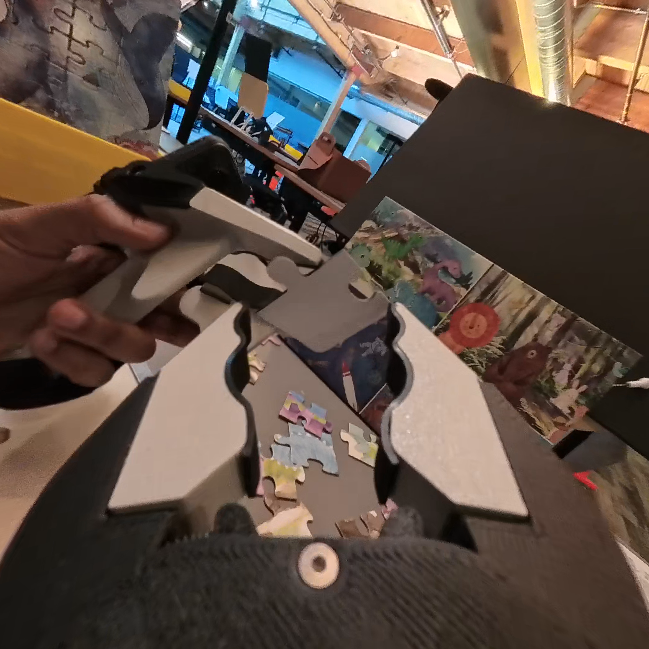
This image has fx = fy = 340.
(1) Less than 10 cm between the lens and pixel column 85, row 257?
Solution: no
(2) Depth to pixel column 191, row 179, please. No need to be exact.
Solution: 15 cm
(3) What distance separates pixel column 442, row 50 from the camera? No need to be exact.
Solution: 489 cm
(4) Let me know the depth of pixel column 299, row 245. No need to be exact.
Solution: 13 cm
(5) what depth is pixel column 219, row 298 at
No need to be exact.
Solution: 20 cm
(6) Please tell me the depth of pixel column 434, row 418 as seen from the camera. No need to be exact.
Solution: 8 cm
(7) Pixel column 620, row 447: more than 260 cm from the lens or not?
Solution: no
